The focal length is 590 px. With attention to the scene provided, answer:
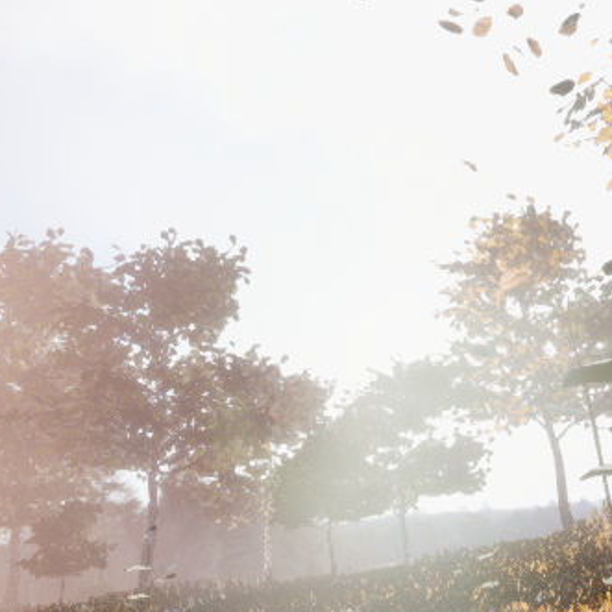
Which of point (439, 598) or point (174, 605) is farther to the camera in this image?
point (174, 605)

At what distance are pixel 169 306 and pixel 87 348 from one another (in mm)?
7197

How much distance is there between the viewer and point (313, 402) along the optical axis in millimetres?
58657

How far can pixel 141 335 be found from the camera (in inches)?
1869

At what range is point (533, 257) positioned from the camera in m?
54.0

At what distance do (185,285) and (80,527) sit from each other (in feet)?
65.1

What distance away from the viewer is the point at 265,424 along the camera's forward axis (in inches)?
1726

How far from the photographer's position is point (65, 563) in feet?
146

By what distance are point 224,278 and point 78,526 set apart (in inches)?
849

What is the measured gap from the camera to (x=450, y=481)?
49.9m

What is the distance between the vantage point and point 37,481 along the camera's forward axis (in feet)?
207

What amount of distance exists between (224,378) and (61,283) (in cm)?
2667

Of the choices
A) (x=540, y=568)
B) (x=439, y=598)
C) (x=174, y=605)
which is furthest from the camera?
(x=174, y=605)

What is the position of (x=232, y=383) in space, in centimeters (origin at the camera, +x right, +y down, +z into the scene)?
(-507, 594, 4481)

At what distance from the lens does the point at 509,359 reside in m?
51.0

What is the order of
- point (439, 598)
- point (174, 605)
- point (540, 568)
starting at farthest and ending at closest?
point (174, 605)
point (540, 568)
point (439, 598)

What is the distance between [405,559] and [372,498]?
21.5 metres

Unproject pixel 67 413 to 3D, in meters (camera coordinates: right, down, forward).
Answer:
(-15.71, 7.50, 42.65)

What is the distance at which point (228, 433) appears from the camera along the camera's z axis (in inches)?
1777

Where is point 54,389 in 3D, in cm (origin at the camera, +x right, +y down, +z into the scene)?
(-2126, 754, 5501)

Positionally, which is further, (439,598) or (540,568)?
(540,568)

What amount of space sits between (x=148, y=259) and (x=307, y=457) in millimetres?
23122
